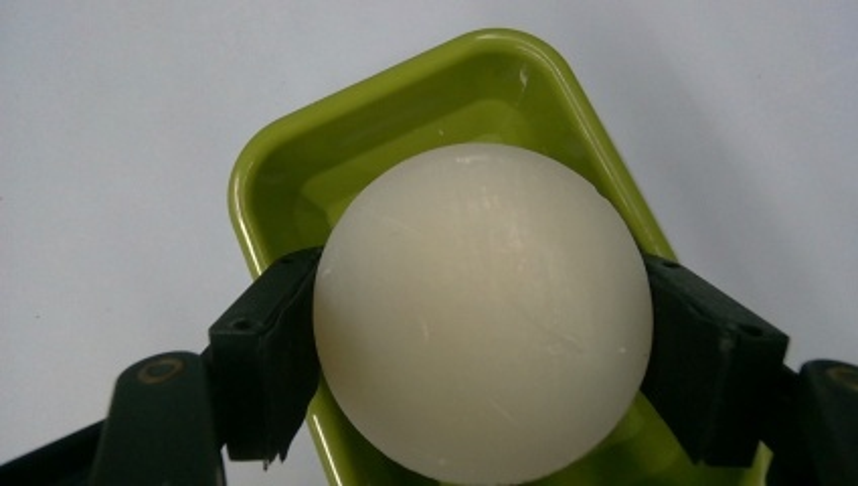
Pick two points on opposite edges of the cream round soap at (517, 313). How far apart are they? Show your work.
Physical size ≈ 6.0 cm
Edges: (314, 313), (650, 313)
Apparent size = 650 − 314 = 336 px
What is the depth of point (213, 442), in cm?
5.2
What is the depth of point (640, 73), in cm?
14.3
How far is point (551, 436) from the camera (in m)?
0.071
